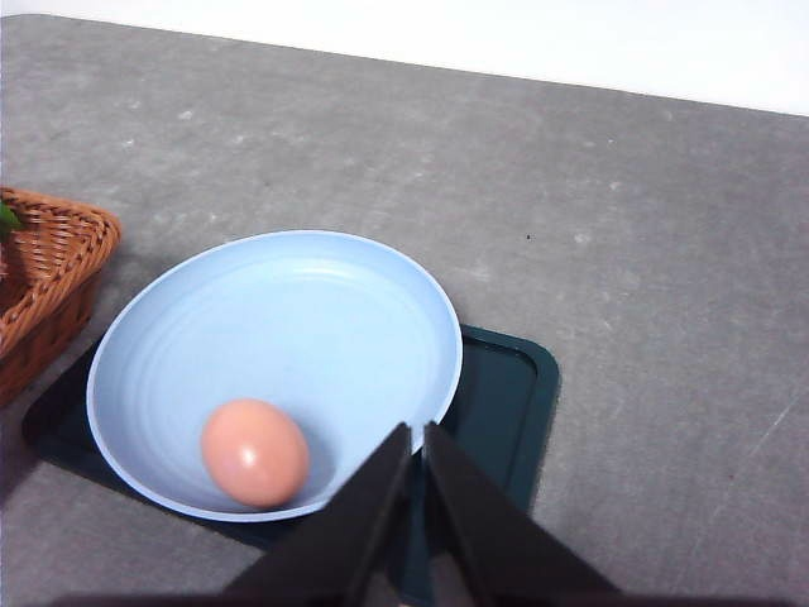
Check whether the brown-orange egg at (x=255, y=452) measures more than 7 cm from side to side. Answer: No.
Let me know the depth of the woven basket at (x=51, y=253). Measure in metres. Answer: Around 0.374 m.
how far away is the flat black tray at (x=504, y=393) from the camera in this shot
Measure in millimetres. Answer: Around 325 mm.
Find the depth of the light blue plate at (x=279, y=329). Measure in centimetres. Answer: Around 35.6 cm.
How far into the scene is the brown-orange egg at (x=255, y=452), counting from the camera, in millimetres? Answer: Around 254 mm.
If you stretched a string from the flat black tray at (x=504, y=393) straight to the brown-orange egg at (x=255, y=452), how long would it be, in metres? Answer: Around 0.142 m.
